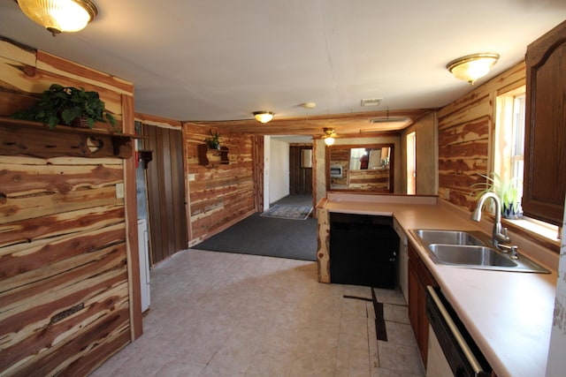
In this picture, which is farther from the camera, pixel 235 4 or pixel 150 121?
pixel 150 121

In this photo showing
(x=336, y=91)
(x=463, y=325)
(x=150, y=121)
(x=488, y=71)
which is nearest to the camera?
(x=463, y=325)

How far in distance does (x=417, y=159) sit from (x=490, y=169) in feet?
7.09

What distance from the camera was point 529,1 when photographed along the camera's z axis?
1120 mm

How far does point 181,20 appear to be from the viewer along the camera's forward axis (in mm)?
1251

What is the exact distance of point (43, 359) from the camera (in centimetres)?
159

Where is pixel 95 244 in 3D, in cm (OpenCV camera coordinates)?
(-134, 40, 187)

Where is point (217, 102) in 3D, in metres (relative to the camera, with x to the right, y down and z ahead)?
(-0.74, -0.97, 2.95)

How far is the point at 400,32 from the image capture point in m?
1.38

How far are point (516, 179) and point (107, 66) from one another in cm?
304

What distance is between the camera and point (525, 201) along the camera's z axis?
1.12m

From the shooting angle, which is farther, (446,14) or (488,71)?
(488,71)

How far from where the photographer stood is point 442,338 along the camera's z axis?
1.21m

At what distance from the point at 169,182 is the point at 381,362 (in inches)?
137

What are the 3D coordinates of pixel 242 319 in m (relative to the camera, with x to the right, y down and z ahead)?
(-0.38, 1.22, 2.44)

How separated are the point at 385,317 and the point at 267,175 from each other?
535cm

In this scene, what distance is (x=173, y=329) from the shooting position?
230 centimetres

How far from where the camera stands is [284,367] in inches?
73.6

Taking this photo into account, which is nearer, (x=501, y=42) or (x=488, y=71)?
(x=501, y=42)

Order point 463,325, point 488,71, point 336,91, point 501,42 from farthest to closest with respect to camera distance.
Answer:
point 336,91 → point 488,71 → point 501,42 → point 463,325

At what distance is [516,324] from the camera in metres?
0.98

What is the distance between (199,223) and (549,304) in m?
4.42

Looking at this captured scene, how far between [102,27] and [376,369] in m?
2.65
